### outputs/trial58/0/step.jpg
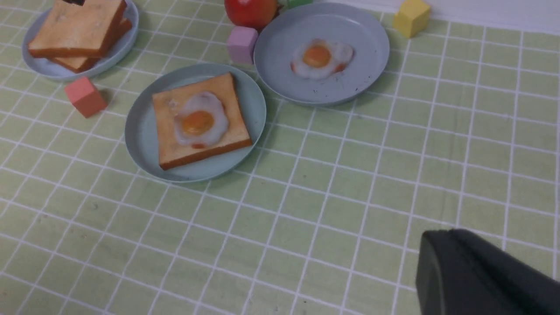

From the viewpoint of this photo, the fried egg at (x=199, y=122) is 20 inches away.
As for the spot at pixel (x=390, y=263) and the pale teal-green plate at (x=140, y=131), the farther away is the pale teal-green plate at (x=140, y=131).
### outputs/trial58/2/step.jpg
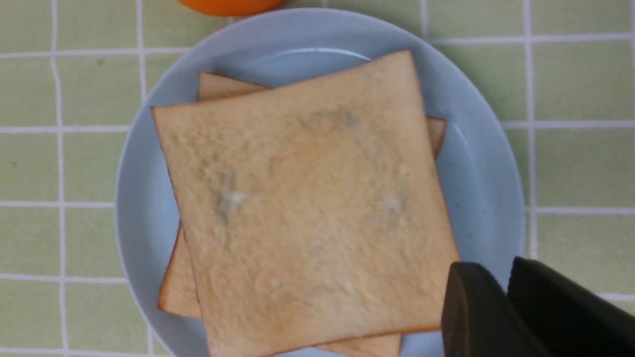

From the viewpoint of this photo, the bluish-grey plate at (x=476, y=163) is 9 inches away.
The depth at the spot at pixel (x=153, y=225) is 9 inches.
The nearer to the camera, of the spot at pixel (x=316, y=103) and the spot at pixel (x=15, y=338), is the spot at pixel (x=316, y=103).
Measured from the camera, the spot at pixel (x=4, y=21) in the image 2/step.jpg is 10 inches away.
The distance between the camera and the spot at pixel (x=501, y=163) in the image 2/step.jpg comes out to 8 inches.
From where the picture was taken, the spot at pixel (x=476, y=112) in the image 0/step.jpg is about 20 inches away.
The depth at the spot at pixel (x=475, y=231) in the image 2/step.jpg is 9 inches.
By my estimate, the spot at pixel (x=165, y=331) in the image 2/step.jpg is 8 inches from the camera.
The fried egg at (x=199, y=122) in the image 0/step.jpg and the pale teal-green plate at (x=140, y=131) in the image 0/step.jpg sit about 4 inches from each other.
